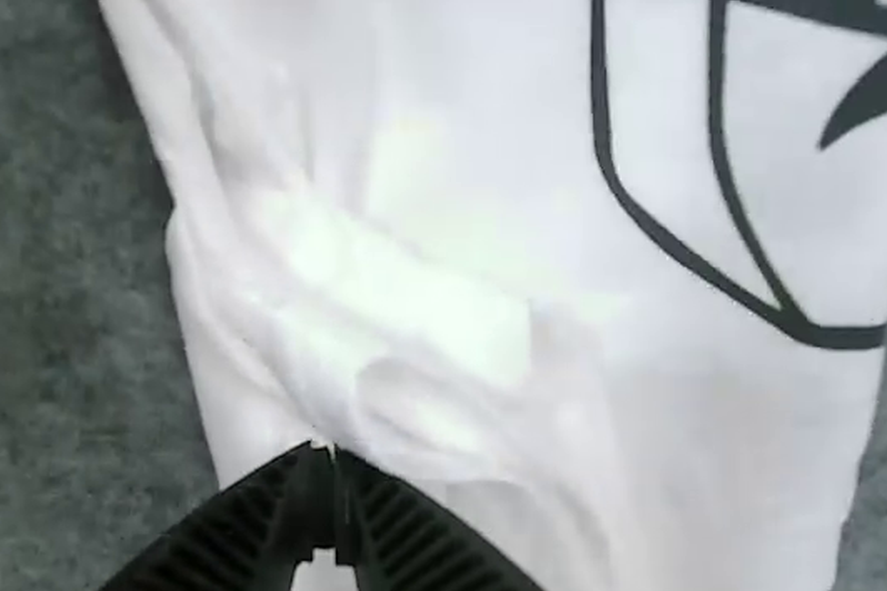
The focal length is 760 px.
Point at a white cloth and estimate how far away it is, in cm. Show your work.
Pixel: (528, 241)
Edge pixels: (192, 373), (877, 373)
Span in the image = 877 - 192 = 685 px
Real span ≈ 13.2 cm
Distance = focal length · real span / span in the image = 760 · 13.2 / 685 = 14.6 cm
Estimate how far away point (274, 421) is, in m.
0.146
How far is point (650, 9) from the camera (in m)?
0.125
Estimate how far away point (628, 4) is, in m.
0.124
